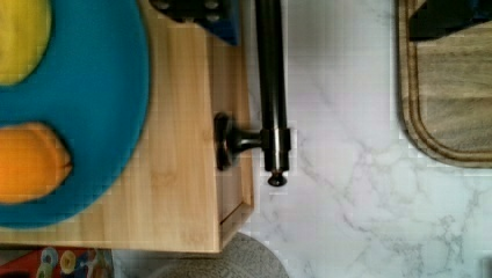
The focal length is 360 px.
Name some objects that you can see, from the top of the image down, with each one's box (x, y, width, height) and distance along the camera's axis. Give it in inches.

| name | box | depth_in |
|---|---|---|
| blue plate | [0, 0, 150, 228] | 10.8 |
| wooden cutting board | [398, 0, 94, 168] | 12.9 |
| yellow toy fruit | [0, 0, 52, 86] | 10.1 |
| wooden cutting board | [0, 0, 254, 253] | 10.7 |
| orange toy food | [0, 123, 72, 81] | 9.9 |

